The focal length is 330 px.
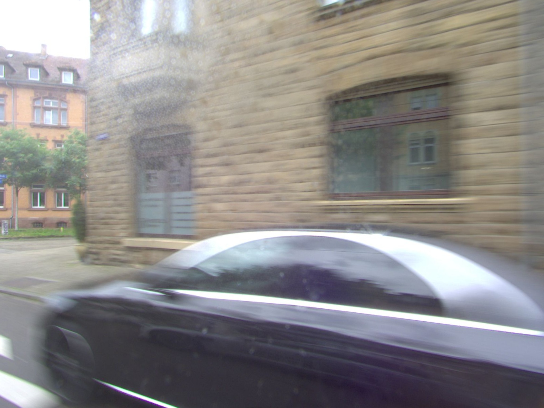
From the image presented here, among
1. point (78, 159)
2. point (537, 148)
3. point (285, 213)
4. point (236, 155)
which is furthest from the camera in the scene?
point (78, 159)

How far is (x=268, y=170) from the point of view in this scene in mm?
6733

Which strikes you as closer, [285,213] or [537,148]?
[537,148]

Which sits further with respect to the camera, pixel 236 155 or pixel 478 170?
pixel 236 155

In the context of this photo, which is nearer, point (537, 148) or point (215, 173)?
point (537, 148)

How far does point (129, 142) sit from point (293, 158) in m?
4.66

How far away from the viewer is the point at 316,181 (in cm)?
633

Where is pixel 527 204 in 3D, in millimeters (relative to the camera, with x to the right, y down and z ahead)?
(3603, 12, 4931)

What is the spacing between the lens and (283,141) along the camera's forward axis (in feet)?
21.6

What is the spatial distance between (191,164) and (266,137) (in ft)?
32.7

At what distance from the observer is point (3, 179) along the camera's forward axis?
19117 millimetres

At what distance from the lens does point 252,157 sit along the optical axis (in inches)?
271

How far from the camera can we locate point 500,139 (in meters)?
5.08

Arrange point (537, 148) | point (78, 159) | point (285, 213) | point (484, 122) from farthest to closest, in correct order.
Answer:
point (78, 159)
point (285, 213)
point (484, 122)
point (537, 148)

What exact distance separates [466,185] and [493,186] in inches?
13.5

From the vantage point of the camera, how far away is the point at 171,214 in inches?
325

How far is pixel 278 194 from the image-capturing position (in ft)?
21.7

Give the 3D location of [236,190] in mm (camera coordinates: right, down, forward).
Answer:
(-768, -279, 7030)

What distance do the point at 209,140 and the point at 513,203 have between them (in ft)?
18.3

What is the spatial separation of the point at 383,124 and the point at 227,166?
3178 mm

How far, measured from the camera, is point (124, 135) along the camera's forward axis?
8.59 meters

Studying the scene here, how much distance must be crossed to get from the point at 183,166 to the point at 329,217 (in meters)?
11.2

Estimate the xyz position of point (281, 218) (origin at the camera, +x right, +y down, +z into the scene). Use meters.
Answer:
(0.17, 0.27, 6.55)
